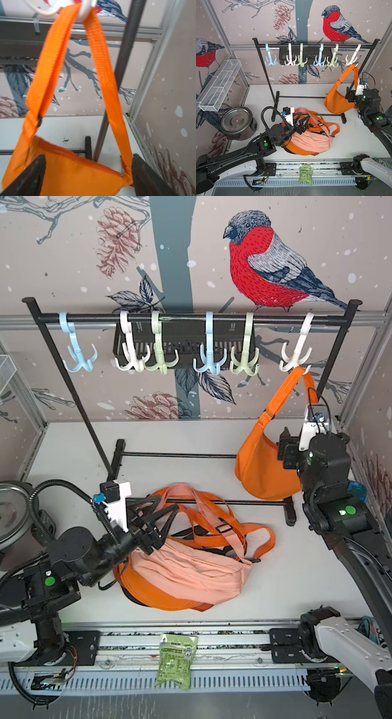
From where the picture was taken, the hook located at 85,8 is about 10.9 cm away.
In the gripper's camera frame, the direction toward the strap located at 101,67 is up.
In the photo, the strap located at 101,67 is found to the right of the gripper.
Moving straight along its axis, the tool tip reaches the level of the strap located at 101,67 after 8.0 cm.
